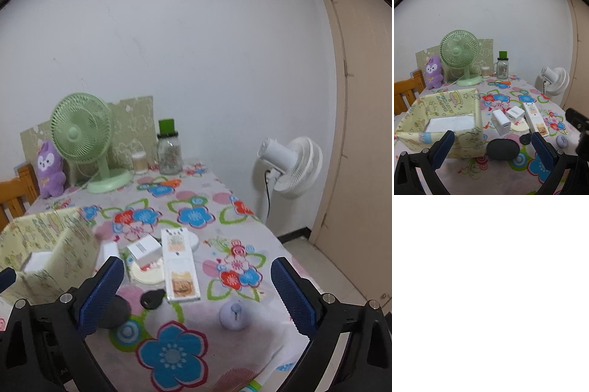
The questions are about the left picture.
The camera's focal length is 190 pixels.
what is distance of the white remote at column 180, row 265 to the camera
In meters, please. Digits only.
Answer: 0.25
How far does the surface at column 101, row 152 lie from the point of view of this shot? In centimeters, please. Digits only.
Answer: 48
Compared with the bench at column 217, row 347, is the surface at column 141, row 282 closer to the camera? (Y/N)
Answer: N
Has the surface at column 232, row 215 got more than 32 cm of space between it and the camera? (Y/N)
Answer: Y
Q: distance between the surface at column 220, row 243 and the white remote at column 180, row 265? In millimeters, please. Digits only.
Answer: 102
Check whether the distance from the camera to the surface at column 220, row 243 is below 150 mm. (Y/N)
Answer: N
